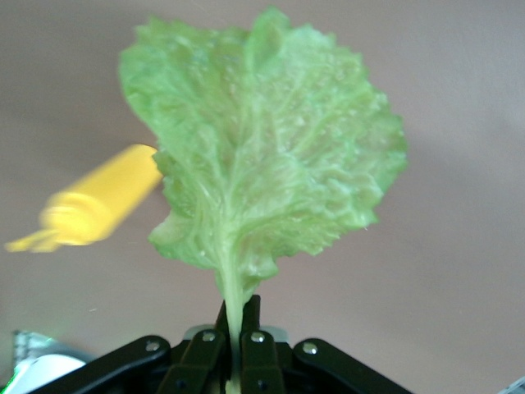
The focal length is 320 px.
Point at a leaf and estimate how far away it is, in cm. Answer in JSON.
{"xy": [263, 155], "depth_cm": 13.9}
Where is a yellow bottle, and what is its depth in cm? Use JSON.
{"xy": [94, 206], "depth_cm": 26.0}
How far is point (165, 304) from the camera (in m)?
0.494
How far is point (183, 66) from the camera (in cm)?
13.3
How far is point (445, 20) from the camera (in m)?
0.285
